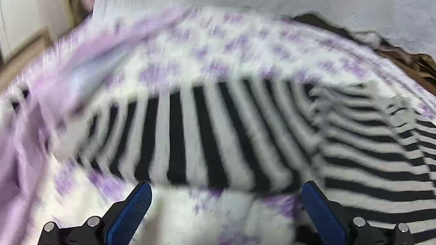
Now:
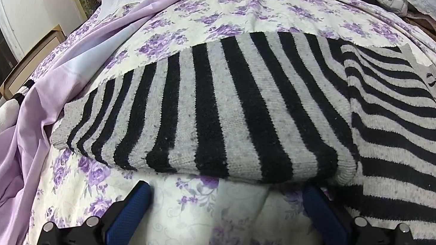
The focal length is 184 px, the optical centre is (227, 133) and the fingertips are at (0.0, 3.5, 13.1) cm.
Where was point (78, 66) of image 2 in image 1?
[80, 85]
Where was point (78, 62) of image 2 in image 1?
[80, 81]
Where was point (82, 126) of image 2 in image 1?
[90, 143]
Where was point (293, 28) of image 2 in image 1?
[273, 68]
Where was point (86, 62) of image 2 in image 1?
[86, 82]
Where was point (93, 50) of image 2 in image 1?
[91, 69]
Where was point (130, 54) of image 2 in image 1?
[130, 79]
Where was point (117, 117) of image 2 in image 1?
[129, 140]
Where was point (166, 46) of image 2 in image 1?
[162, 75]
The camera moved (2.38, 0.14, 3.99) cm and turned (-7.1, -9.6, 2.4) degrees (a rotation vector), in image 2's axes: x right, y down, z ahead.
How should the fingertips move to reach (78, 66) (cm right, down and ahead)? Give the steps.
In image 1: (80, 85)
Lens distortion: too large to triangulate
Depth by eye ≈ 17.6 cm
Right of the camera ≈ -20.3 cm
Down from the camera ≈ -9.1 cm
Offset = (right, down, depth) − fingertips = (-20.3, -9.1, 17.6) − (0.0, 3.5, 13.1) = (-20.3, -12.6, 4.5) cm
Between the fingers? no
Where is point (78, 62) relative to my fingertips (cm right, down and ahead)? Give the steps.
In image 1: (80, 81)
Lens distortion: too large to triangulate
Depth by eye ≈ 17.7 cm
Right of the camera ≈ -20.5 cm
Down from the camera ≈ -9.8 cm
Offset = (right, down, depth) − fingertips = (-20.5, -9.8, 17.7) − (0.0, 3.5, 13.1) = (-20.5, -13.3, 4.6) cm
Between the fingers? no
